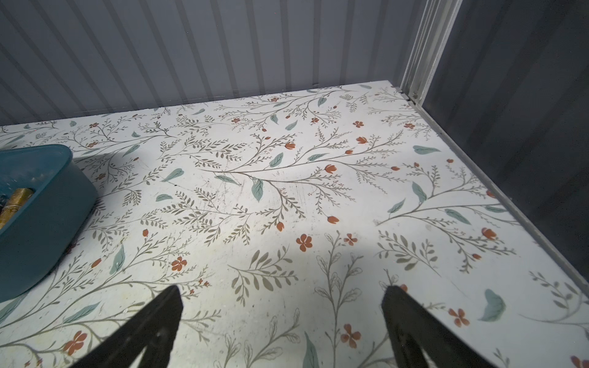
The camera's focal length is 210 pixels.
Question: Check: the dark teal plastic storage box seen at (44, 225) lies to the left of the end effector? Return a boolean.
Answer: true

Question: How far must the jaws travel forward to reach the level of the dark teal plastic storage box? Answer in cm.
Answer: 9.7 centimeters

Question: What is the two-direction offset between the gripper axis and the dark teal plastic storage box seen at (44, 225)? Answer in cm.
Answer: 23.8 centimeters left, 3.9 centimeters down

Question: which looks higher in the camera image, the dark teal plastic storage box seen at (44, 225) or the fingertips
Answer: the dark teal plastic storage box seen at (44, 225)

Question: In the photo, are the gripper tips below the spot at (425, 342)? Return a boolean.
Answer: false

